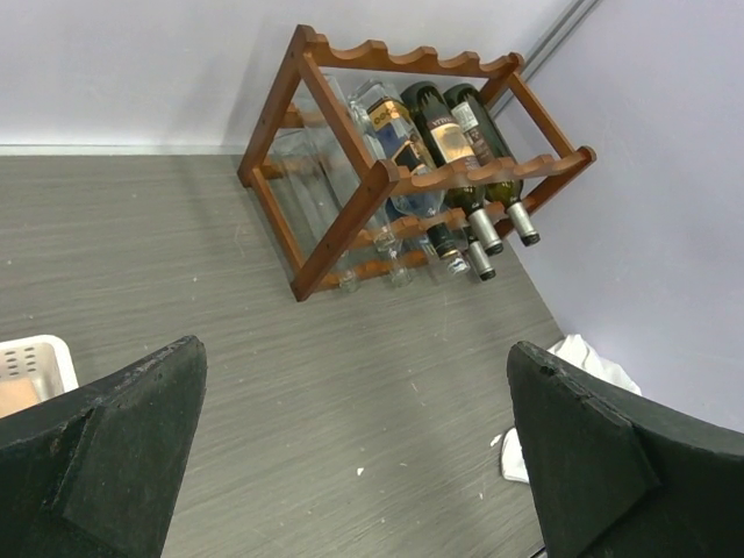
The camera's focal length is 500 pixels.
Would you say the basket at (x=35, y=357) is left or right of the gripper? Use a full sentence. The side of the gripper that the basket at (x=35, y=357) is on is the left.
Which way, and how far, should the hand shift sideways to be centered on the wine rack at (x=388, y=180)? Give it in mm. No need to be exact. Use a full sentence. For the fingers to line up with the wine rack at (x=388, y=180), the hand should shift 30 millimetres to the right.
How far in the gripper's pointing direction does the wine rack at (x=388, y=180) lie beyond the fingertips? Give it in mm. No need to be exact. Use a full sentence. In the gripper's forward direction, the gap from the tips to the wine rack at (x=388, y=180) measures 331 millimetres.
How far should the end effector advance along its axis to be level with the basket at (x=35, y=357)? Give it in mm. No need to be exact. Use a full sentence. Along the tool axis, the basket at (x=35, y=357) sits beyond the tool tip by 162 millimetres.
